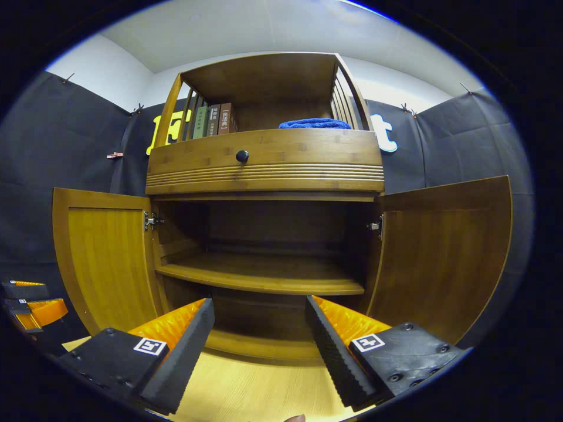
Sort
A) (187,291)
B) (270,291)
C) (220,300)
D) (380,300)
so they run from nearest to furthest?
(380,300) → (270,291) → (187,291) → (220,300)

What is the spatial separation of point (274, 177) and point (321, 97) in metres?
0.663

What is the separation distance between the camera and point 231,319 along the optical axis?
615 millimetres

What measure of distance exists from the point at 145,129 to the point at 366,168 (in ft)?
3.804

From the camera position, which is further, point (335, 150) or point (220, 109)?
point (220, 109)

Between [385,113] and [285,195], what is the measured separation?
43.46 inches

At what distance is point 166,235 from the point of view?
0.463m

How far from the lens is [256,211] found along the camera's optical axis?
77.3 centimetres

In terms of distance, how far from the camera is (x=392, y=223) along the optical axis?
292 mm

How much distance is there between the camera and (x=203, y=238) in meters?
0.714

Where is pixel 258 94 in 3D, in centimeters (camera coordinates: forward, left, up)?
(66.4, 7.6, 56.9)

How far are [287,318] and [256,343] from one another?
0.214 meters

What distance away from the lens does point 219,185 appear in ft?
1.164

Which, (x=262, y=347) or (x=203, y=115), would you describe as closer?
(x=262, y=347)

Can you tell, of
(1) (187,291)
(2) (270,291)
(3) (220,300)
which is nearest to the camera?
(2) (270,291)

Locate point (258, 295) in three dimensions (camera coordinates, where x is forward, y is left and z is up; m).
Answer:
(0.765, 0.091, -0.433)

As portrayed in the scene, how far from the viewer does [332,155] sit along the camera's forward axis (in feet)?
1.135

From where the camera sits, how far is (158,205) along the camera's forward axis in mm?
419

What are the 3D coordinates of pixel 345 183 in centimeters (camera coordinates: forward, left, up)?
(34.4, -12.3, 5.9)

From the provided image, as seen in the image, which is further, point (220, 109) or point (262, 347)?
point (220, 109)

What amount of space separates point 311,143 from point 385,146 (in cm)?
79.3

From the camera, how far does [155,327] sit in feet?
0.237

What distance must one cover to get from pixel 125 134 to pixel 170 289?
1.062 m
